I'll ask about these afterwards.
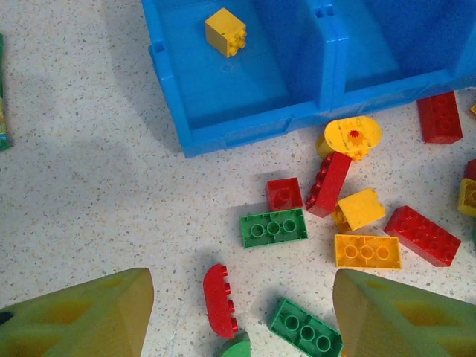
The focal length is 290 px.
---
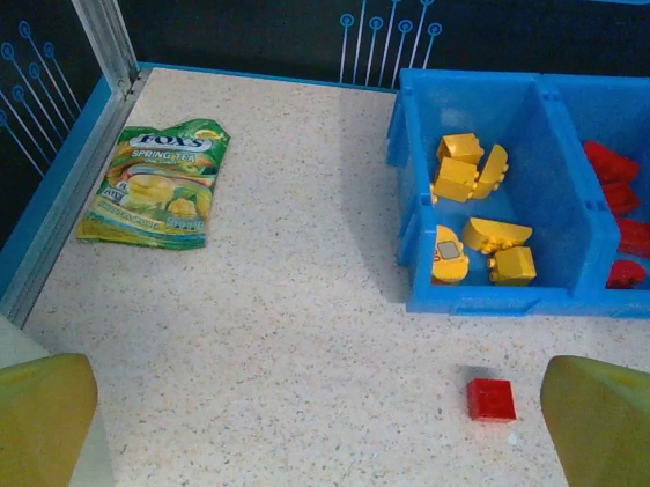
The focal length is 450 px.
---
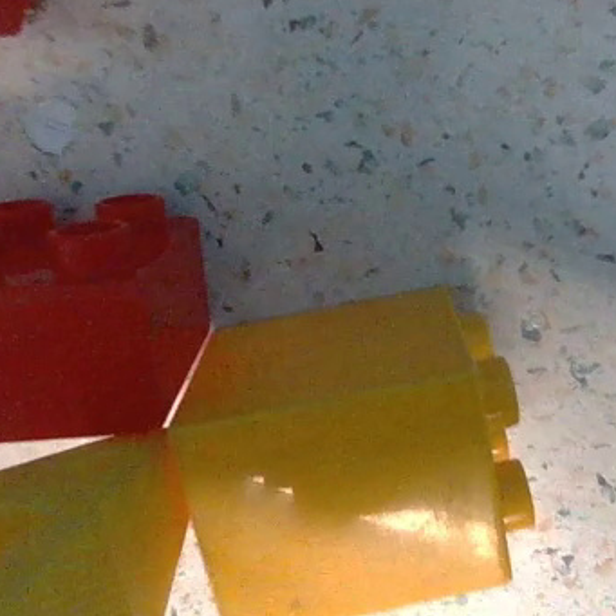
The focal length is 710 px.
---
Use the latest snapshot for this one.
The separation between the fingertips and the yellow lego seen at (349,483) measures 1 cm.
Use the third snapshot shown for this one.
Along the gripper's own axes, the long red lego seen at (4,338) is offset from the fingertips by 5 cm to the left, 2 cm up and 0 cm back.
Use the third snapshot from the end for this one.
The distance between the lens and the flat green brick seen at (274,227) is 29 cm.
